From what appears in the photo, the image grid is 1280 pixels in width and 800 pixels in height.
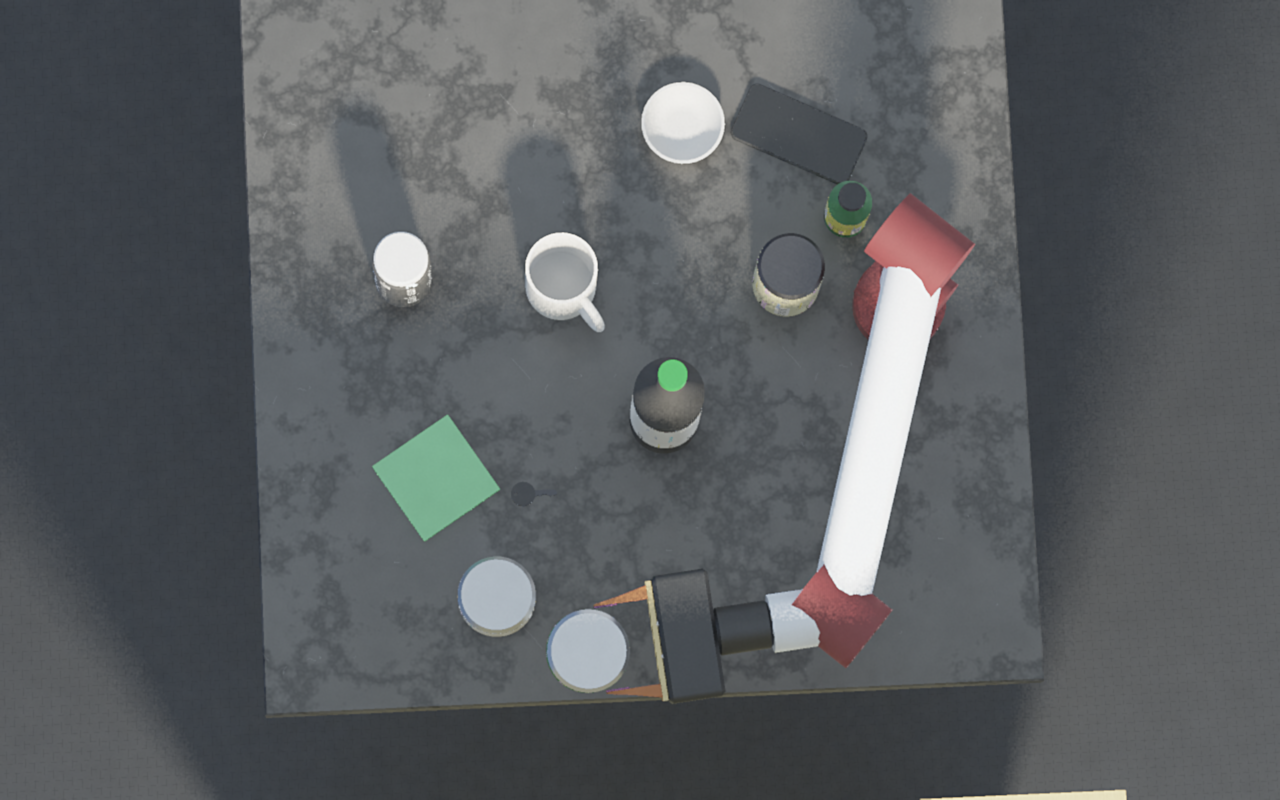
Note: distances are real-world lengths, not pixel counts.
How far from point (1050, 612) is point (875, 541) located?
1.337 m

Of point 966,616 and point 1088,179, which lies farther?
point 1088,179

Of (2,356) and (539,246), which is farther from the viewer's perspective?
(2,356)

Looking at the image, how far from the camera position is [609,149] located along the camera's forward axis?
5.390 meters

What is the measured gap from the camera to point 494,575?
207.66 inches

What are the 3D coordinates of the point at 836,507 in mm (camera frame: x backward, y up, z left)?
(-4971, -110, -202)

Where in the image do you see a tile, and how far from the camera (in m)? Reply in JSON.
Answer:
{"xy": [436, 478], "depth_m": 5.319}

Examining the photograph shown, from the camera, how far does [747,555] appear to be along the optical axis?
5.321 metres

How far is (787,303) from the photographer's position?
5.282 meters

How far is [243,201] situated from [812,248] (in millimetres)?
1276

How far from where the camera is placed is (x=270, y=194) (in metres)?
5.372

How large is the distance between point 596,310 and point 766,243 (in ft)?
0.653

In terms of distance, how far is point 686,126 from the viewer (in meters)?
5.393

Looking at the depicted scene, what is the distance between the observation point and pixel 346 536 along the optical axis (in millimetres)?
5313

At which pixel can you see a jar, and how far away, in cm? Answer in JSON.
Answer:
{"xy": [402, 269], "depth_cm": 522.9}

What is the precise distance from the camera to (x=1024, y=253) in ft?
20.802

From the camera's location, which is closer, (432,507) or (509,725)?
(432,507)

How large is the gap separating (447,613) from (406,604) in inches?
1.81

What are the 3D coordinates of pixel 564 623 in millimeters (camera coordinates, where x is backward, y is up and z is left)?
(-4953, -229, 77)
